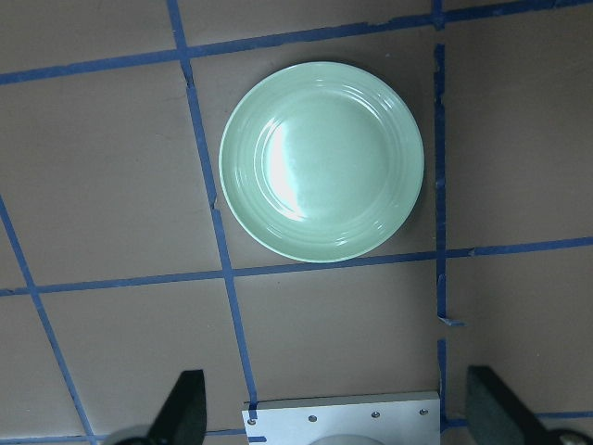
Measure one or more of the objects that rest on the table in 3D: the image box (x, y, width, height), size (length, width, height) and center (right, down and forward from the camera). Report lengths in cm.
light green plate: [219, 62, 204, 200], [19.6, 19.6, 1.5], [2.5, -5.5, 43.7] cm

